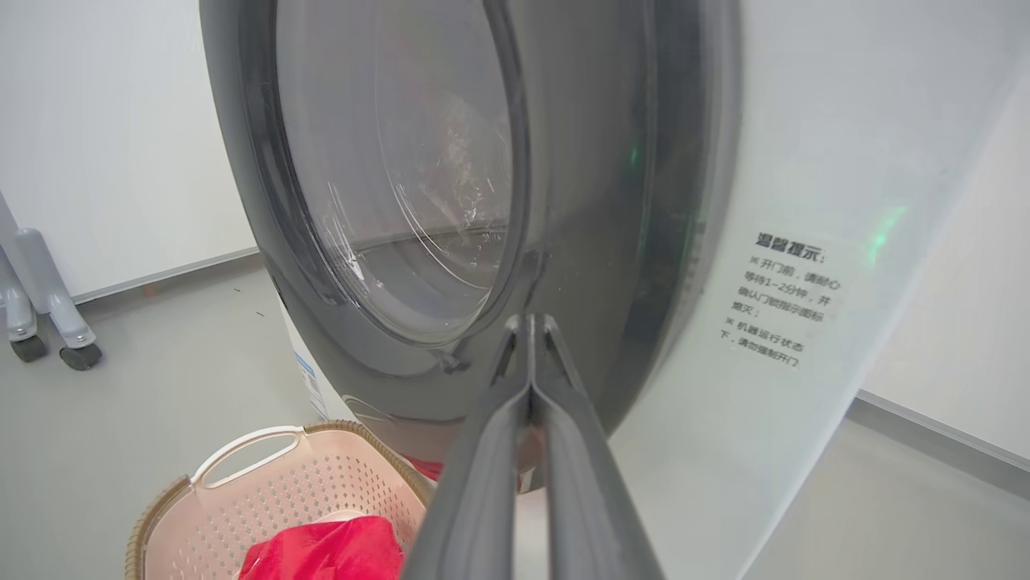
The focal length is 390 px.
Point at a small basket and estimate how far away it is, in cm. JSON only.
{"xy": [334, 478], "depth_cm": 38.9}
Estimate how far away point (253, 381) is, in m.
0.644
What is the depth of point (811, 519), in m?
0.424
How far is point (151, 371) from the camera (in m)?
0.663
